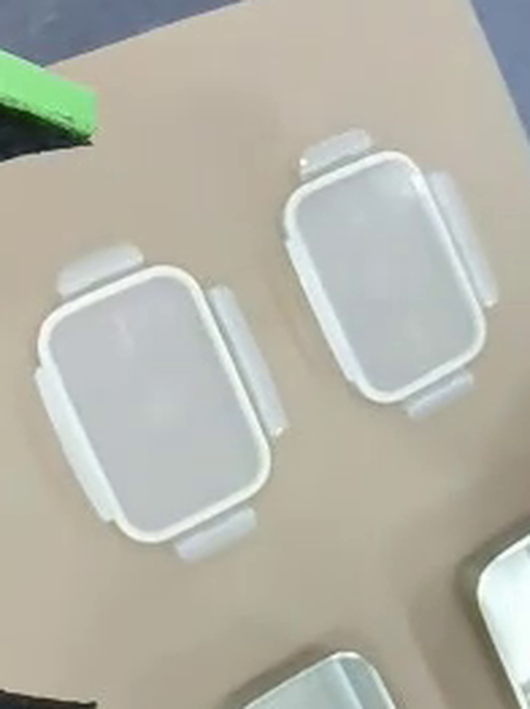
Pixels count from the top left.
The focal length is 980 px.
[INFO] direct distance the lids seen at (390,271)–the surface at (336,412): 0.122 m
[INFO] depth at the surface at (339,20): 0.785 m
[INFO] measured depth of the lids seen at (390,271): 0.783 m
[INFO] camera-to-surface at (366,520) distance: 0.773 m
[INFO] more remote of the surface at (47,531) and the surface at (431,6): the surface at (431,6)
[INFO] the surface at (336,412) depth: 0.769 m
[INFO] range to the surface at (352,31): 0.787 m
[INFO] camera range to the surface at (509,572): 0.815 m
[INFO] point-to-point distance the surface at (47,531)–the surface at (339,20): 0.469 m
